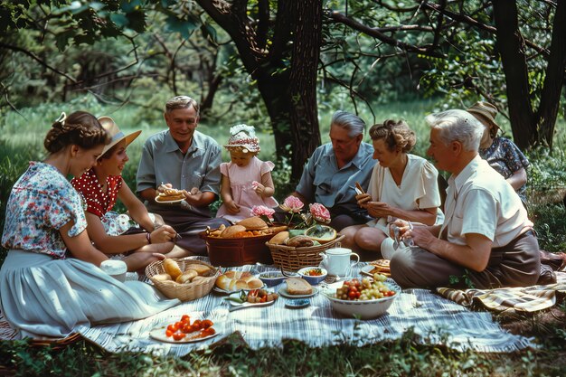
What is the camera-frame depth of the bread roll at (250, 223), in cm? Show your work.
Edge pixels: (237, 223), (266, 223)
Physical size parallel to the image plane ≈ 26.3 cm
Size in pixels = 266 − 237 = 29 px
Focal length ≈ 590 px
Depth = focal length × physical size / size in pixels = 590 × 26.3 / 29 = 535.1 cm
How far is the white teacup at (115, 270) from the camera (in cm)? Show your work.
Edge pixels: (101, 262), (126, 276)
Physical size parallel to the image plane ≈ 20.7 cm
Size in pixels = √((126 − 101)² + (276 − 262)²) = 29 px
Depth = focal length × physical size / size in pixels = 590 × 20.7 / 29 = 421.1 cm
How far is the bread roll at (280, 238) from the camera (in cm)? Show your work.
Edge pixels: (268, 243), (288, 231)
Physical size parallel to the image plane ≈ 20.3 cm
Size in pixels = √((288 − 268)² + (243 − 231)²) = 23 px
Depth = focal length × physical size / size in pixels = 590 × 20.3 / 23 = 520.7 cm
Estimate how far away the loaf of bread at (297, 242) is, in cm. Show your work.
Edge pixels: (284, 243), (313, 241)
Physical size parallel to the image plane ≈ 24.5 cm
Size in pixels = √((313 − 284)² + (243 − 241)²) = 29 px
Depth = focal length × physical size / size in pixels = 590 × 24.5 / 29 = 498.4 cm
